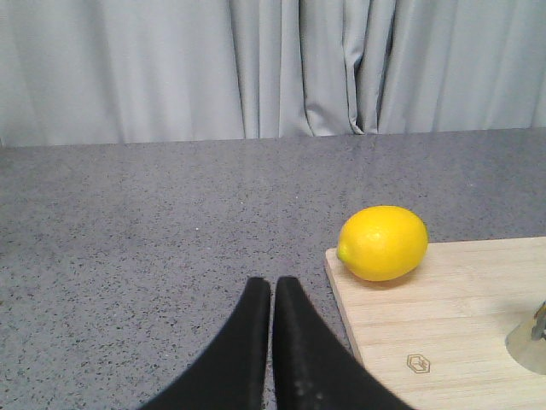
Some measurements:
### What is the two-direction offset between the gripper axis and the jigger at 525,341?
19.4 centimetres right; 15.0 centimetres down

### Give me the range from the camera to the jigger at 525,341.
About 32.2 centimetres

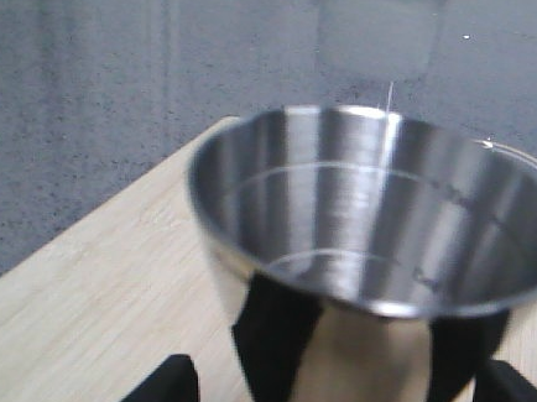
### What is the two-direction offset between the gripper axis and the jigger at 381,245?
0.7 centimetres right; 3.4 centimetres up

### Give me the range from the camera to the jigger at 381,245.
About 10.0 centimetres

